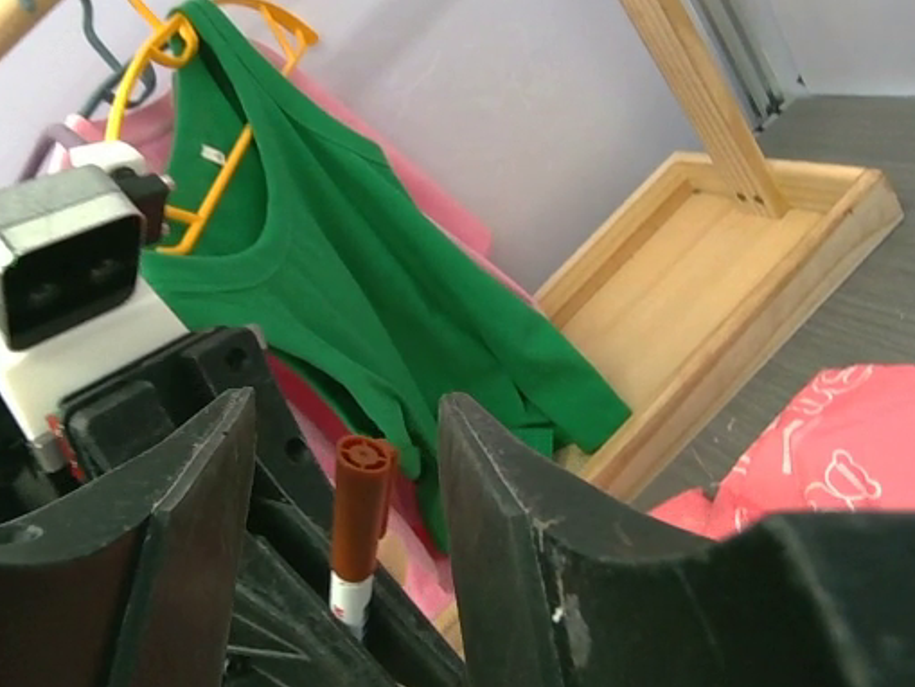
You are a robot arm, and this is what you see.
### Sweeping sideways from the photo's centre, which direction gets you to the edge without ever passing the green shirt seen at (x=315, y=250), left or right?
Right

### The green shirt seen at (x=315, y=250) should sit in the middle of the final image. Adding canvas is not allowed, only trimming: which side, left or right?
Right

